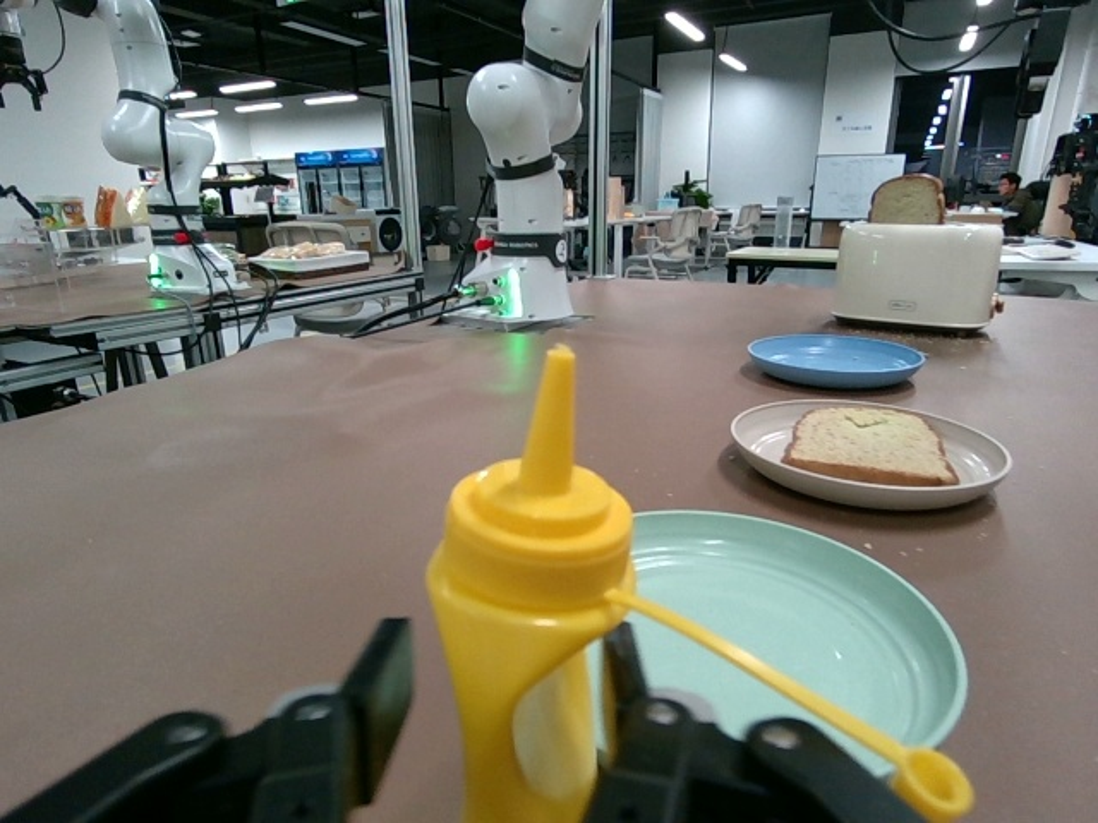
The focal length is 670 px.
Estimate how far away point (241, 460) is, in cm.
54.4
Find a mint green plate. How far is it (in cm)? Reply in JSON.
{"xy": [817, 609], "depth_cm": 32.8}
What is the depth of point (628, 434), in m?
0.60
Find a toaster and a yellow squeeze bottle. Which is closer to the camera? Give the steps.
Toaster: at (904, 275), depth ≈ 102.8 cm
Yellow squeeze bottle: at (527, 561), depth ≈ 11.3 cm
Comparison: 11.3 < 102.8
Closer to the camera: yellow squeeze bottle
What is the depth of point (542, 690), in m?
0.12
